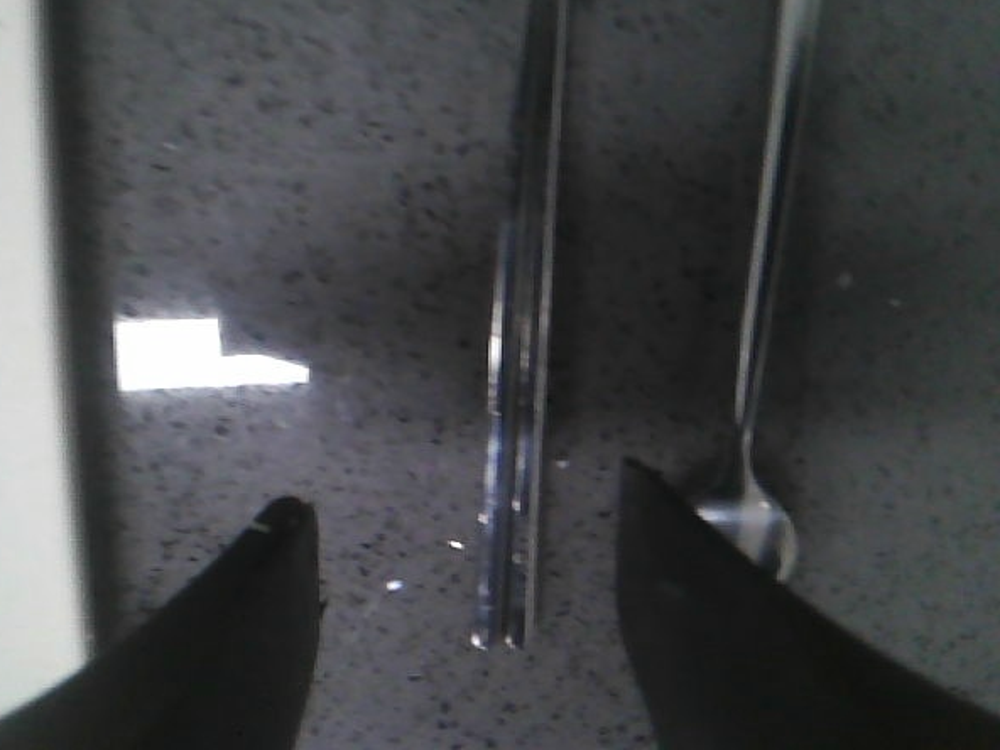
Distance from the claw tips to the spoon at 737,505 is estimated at 9.6 centimeters.
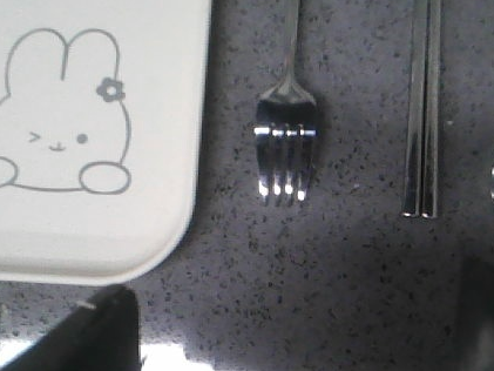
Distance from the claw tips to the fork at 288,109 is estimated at 13.4 centimeters.
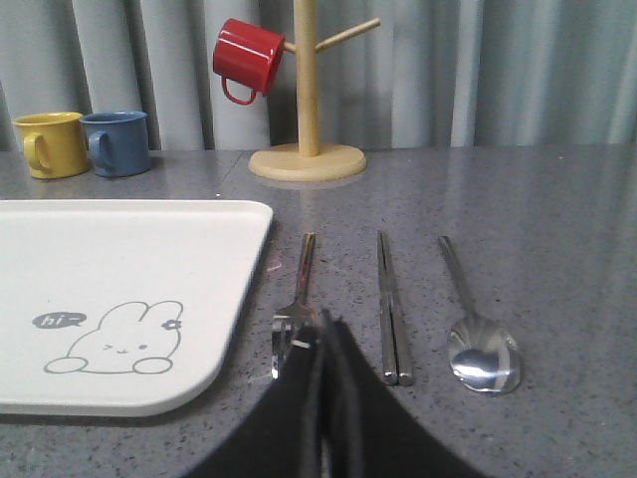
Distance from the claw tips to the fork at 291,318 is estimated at 17.8 centimeters.
